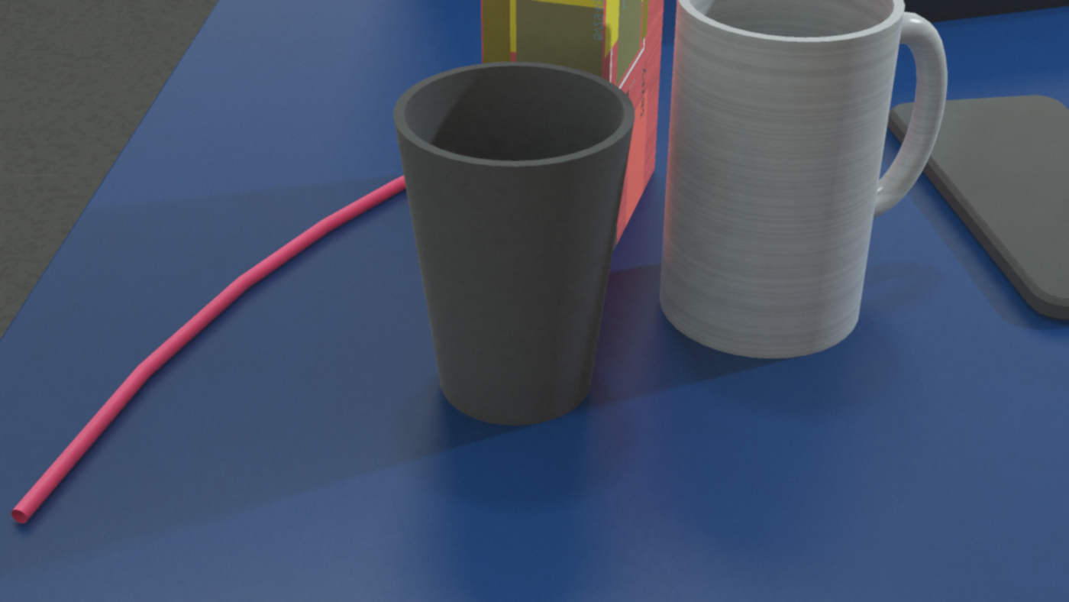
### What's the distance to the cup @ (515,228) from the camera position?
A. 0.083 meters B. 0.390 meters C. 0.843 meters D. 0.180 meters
B

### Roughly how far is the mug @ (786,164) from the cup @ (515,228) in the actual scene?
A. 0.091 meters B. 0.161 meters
A

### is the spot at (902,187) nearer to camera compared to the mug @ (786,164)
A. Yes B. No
B

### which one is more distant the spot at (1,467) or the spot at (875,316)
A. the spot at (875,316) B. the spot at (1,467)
A

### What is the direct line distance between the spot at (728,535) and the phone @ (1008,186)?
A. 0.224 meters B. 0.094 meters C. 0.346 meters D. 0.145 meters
A

